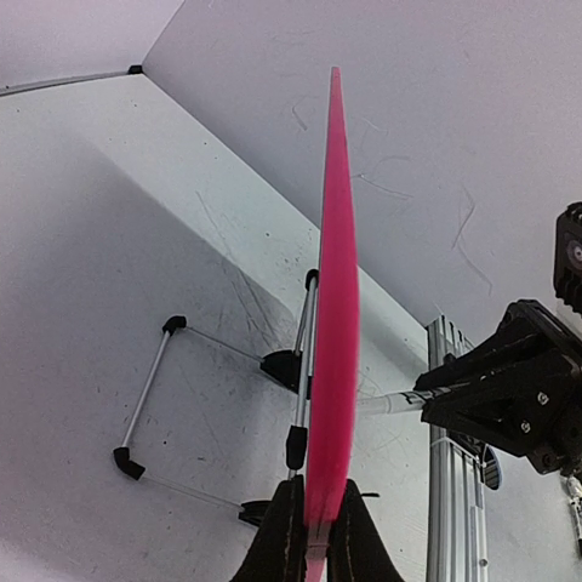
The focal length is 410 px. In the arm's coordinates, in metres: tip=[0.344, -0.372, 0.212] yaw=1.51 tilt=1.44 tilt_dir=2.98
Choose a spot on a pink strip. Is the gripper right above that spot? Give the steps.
Pink strip: pixel (332, 417)
Where the gripper would land: (106, 578)
Error right in the picture ≈ -0.027 m, ignoring height (the point only appears right of the landing spot because of the viewpoint)
Error up in the picture ≈ -0.009 m, ignoring height (the point only appears above the landing spot because of the viewpoint)
Picture right, in the arm's axes = (cos(yaw), sin(yaw)) = (cos(1.51), sin(1.51)) = (0.061, 0.998)
Picture up, in the arm's axes = (-sin(yaw), cos(yaw)) = (-0.998, 0.061)
Move = error right * picture right + error up * picture up = -0.027 * (0.061, 0.998) + (-0.009) * (-0.998, 0.061) = (0.007, -0.027) m
Goal = tip + move = (0.344, -0.372) + (0.007, -0.027) = (0.351, -0.399) m
Distance to move = sqrt(0.007^2 + (-0.027)^2) = 0.028 m
Lined up (within 0.02 m)? 0.028 >= 0.02, so no
